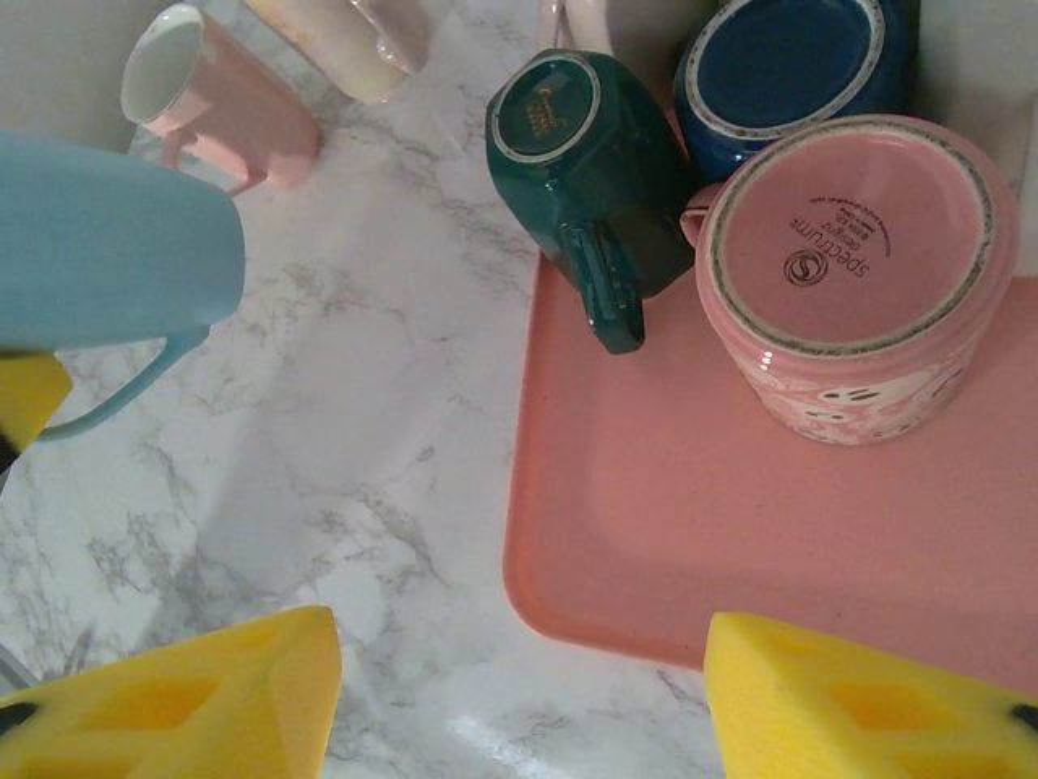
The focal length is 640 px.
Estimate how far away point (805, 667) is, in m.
0.071
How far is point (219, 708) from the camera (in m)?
0.063
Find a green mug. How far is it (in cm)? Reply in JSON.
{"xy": [586, 140], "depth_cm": 23.9}
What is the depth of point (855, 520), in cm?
26.8
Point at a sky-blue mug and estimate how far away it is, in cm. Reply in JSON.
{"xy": [112, 244], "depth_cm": 22.8}
